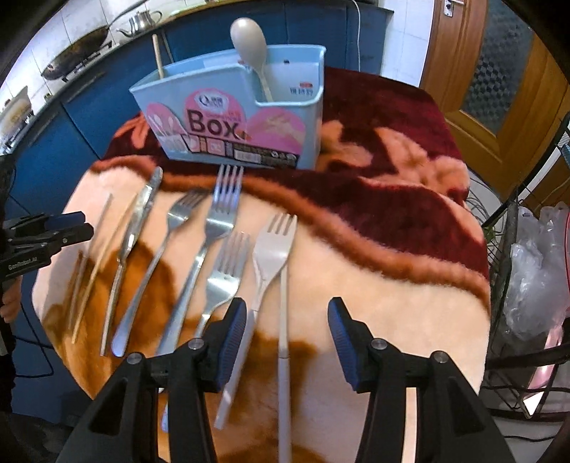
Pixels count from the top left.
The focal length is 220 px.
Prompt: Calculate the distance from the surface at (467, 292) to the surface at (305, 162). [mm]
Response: 187 mm.

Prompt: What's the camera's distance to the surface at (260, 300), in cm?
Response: 14.7 cm.

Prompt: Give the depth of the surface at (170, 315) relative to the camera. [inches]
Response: 5.7 in.

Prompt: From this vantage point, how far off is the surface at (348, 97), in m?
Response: 0.258 m.

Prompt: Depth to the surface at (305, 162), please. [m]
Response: 0.194 m.

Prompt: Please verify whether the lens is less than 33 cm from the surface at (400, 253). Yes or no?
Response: Yes.

